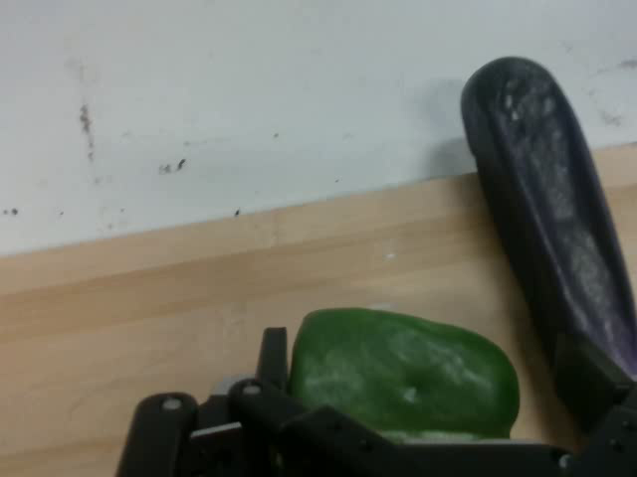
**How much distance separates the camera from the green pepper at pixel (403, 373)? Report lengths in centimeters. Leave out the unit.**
18.1

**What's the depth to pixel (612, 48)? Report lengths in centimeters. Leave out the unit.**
33.8

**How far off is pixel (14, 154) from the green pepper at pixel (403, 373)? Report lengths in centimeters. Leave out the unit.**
26.4

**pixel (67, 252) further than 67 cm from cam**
nope

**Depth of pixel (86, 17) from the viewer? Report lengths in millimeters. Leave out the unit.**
381

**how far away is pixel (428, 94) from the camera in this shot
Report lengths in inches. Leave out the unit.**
13.2

